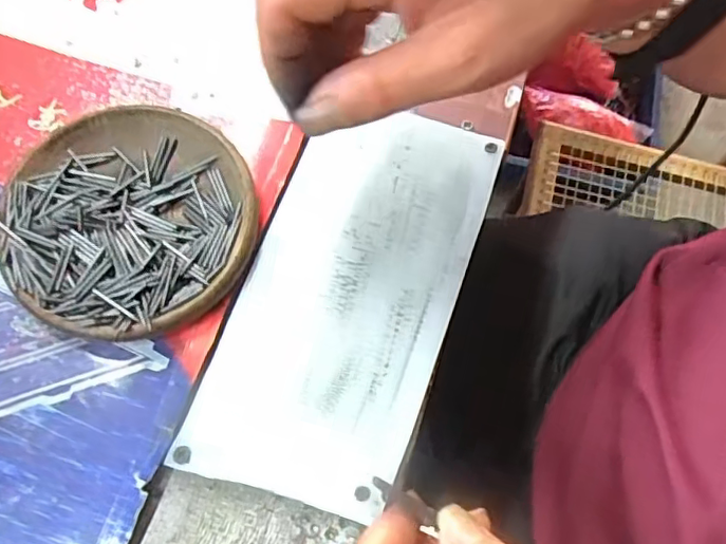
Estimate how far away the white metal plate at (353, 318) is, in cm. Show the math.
Edges: (413, 114), (270, 492)
Actual span ≈ 18.5 cm
Span in the image = √((413 - 270)² + (492 - 114)²) = 404 px
Focal length ≈ 600 px
Depth = focal length · actual span / span in the image = 600 · 18.5 / 404 = 27.5 cm
